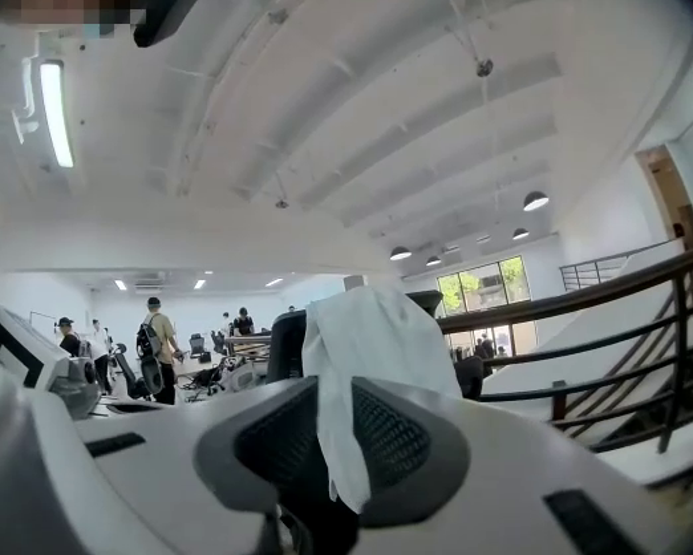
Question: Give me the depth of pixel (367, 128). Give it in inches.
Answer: 117.0 in

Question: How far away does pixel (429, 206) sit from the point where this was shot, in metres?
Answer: 5.228 m

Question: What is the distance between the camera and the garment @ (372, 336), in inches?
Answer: 8.0 in

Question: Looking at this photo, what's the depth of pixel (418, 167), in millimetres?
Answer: 4022 mm

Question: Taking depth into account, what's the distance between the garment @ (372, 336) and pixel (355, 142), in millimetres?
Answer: 3963 mm

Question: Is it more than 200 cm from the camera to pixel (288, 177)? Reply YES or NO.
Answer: YES

